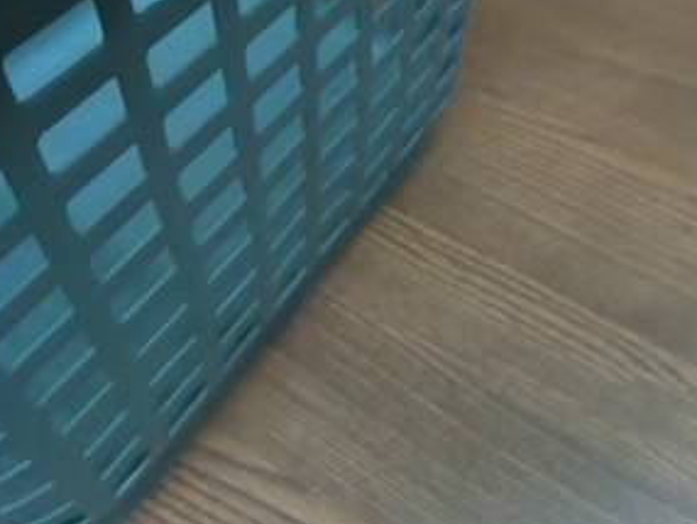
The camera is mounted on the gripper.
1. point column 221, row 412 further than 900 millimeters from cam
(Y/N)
N.
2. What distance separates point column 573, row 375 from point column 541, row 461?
About 51 millimeters.
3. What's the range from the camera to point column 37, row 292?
About 218 millimeters.
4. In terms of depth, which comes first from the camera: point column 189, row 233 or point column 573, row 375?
Point column 189, row 233.
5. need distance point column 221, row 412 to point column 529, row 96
About 283 millimeters.
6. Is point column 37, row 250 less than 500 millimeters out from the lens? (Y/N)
Y.
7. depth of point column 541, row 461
About 363 millimeters.
